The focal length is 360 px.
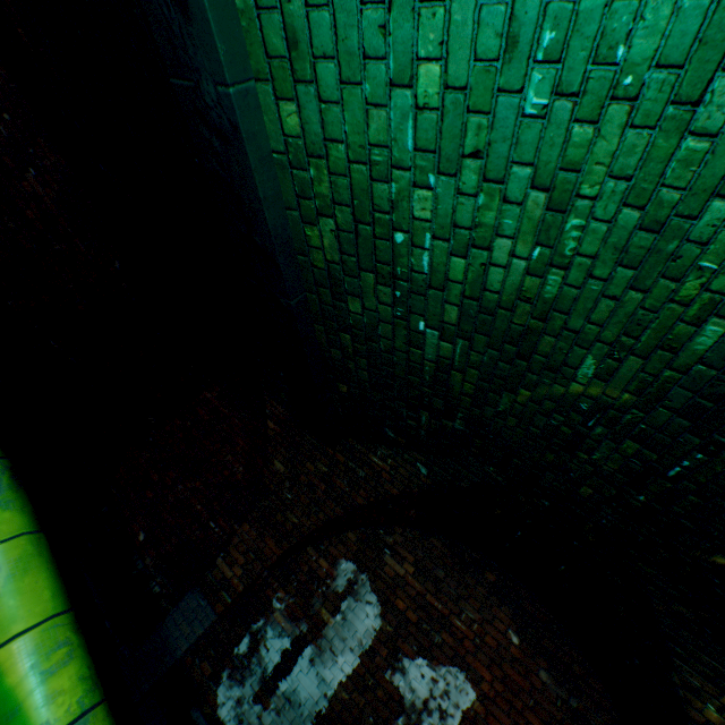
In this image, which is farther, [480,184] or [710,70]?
[480,184]

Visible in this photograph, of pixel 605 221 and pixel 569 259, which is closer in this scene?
pixel 605 221

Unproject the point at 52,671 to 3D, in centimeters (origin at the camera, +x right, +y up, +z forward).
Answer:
(-148, -148, 174)

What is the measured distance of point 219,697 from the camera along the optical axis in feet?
12.4

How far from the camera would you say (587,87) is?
3.84 feet

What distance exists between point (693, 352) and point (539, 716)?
13.2ft

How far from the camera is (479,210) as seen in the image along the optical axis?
163 centimetres

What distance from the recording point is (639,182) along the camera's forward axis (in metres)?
1.25

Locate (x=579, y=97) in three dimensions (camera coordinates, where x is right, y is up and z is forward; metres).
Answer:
(0.72, 0.88, 1.20)

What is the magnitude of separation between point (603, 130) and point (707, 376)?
42.7 inches

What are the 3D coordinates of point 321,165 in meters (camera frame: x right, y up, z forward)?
(-0.21, 1.01, 1.87)

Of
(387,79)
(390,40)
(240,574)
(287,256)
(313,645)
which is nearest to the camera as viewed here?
(390,40)

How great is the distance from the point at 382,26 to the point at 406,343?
5.40 feet

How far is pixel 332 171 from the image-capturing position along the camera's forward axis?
186cm

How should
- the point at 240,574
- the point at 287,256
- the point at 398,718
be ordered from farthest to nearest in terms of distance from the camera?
the point at 240,574
the point at 398,718
the point at 287,256

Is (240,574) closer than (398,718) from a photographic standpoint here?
No

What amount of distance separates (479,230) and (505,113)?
47 cm

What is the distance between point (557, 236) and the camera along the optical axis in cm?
153

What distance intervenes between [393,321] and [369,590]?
3524 millimetres

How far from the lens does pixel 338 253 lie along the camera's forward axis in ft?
7.35

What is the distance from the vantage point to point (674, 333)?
1489 mm

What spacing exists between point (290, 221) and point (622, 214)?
5.57 feet

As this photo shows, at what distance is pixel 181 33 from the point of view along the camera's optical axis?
1.64 m
